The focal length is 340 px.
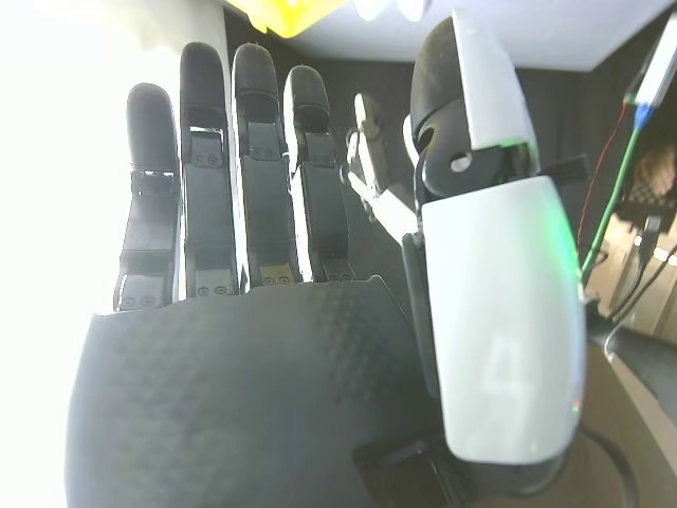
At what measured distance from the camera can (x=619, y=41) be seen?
0.397 metres

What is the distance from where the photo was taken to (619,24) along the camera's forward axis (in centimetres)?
35.8

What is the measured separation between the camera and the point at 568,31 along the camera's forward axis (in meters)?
0.392
